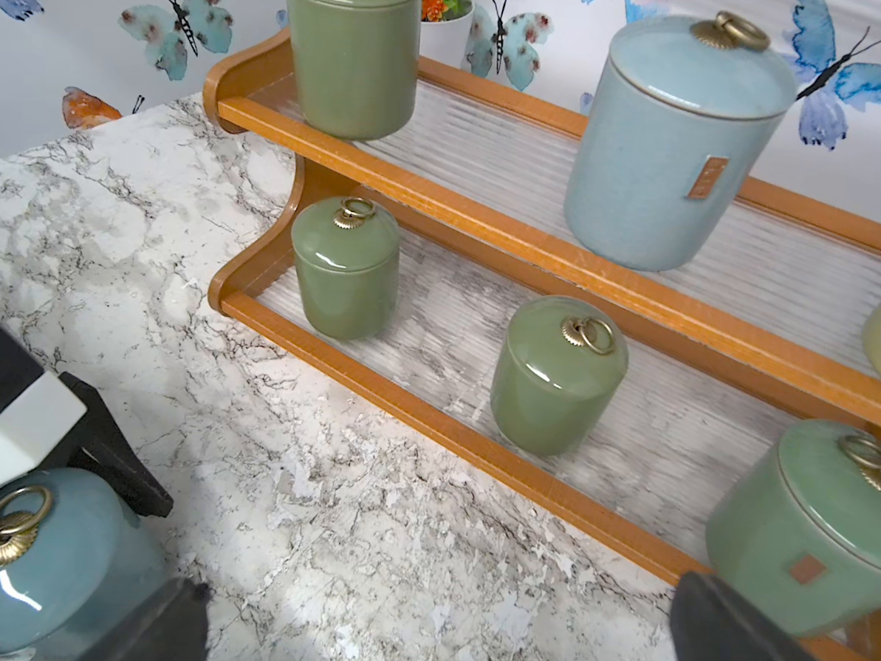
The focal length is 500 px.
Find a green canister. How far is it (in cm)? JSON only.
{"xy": [560, 370], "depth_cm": 28.4}
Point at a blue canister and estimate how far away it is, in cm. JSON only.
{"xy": [698, 90], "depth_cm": 19.7}
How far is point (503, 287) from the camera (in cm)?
45.0
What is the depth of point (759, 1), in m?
0.456
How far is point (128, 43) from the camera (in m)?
0.600
